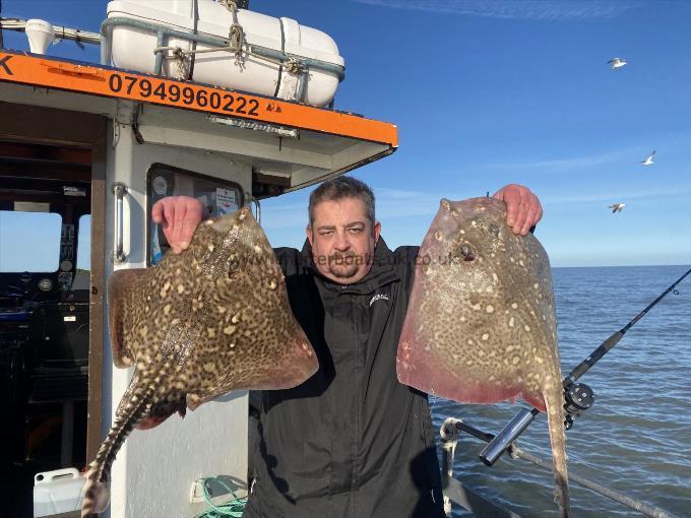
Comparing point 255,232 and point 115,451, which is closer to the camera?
point 115,451

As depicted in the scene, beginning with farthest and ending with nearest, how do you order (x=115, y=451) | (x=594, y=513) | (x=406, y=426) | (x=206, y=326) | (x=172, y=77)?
(x=594, y=513) → (x=172, y=77) → (x=406, y=426) → (x=206, y=326) → (x=115, y=451)

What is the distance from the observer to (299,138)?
14.7ft

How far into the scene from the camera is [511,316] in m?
2.28

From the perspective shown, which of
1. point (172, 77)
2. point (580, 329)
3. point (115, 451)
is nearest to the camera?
point (115, 451)

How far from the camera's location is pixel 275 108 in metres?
3.60

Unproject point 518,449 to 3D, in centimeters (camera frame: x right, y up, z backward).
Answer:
(144, -158, -385)

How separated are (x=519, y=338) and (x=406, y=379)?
59 cm

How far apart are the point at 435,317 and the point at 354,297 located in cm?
50

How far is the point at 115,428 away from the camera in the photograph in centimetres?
182

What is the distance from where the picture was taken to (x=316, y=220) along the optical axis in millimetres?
2572

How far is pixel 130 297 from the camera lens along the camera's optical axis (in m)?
2.30

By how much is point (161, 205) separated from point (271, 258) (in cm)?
59

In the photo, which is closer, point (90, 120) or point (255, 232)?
point (255, 232)

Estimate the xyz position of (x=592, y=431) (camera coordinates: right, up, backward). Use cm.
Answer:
(570, -397, -1069)

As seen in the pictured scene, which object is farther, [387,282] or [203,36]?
[203,36]

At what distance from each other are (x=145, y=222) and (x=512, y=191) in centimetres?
306

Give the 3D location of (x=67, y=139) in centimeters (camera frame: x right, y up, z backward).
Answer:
(-220, 95, -368)

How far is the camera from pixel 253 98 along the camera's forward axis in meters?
3.52

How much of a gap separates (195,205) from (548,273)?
1.82 m

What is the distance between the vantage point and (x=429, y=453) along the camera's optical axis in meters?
2.48

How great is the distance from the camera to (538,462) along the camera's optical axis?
3.62 metres

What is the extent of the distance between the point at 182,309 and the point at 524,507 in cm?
772
